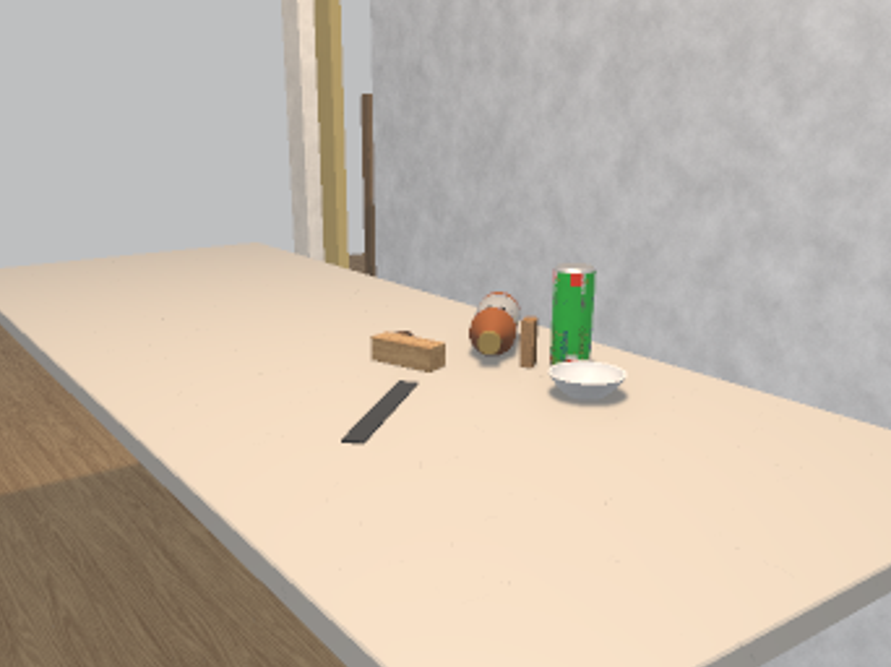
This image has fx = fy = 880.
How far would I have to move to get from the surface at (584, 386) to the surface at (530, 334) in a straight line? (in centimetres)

approx. 15.9 centimetres

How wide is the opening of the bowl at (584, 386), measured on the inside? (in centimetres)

approx. 8.5 centimetres

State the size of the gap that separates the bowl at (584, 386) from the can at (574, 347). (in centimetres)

approx. 4.3 centimetres

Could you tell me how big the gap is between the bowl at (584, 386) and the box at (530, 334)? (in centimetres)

approx. 7.1 centimetres

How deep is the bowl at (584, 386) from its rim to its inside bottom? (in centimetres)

approx. 2.4 centimetres

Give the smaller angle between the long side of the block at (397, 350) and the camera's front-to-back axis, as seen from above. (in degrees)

approx. 54 deg

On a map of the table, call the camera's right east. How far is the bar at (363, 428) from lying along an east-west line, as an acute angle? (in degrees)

approx. 76 deg

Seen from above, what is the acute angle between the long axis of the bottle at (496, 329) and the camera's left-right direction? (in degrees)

approx. 83 deg

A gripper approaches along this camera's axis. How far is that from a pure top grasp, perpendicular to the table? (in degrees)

approx. 75 deg

